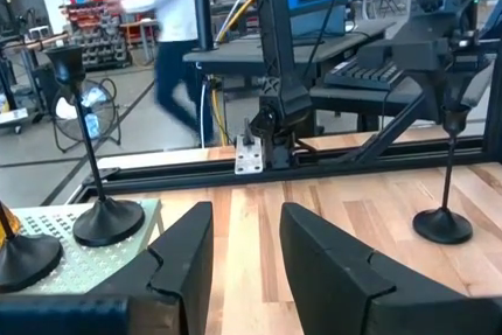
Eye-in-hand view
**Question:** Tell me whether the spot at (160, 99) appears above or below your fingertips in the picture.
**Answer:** Above.

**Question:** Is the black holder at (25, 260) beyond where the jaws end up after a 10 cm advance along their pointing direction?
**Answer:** Yes.

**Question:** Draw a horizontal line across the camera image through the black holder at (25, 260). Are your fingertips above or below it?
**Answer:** Above.

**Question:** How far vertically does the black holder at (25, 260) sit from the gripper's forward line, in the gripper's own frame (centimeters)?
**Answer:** Down 13.4 cm.

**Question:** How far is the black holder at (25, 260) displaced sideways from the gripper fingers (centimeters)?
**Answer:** Left 16.5 cm.

